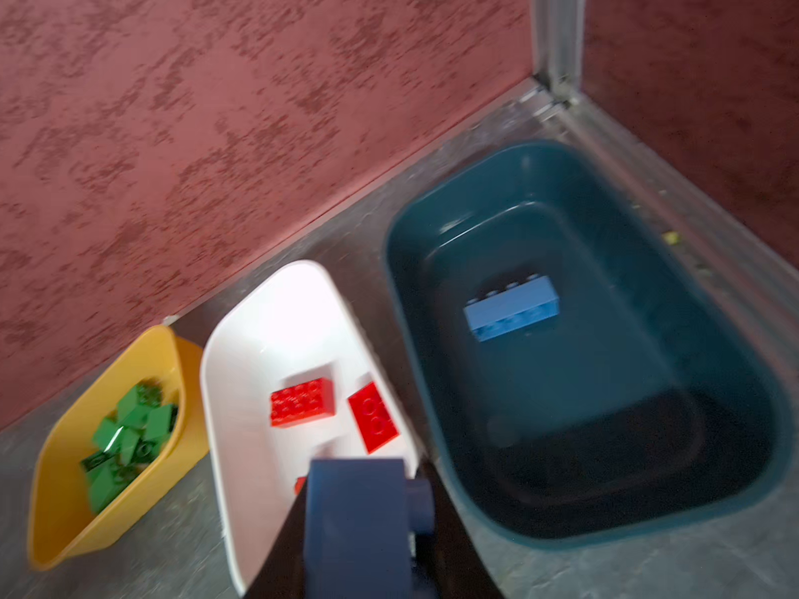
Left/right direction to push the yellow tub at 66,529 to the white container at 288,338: right.
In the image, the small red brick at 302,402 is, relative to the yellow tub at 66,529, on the right.
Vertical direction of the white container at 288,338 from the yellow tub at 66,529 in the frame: up
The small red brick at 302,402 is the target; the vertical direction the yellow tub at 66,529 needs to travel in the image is up.
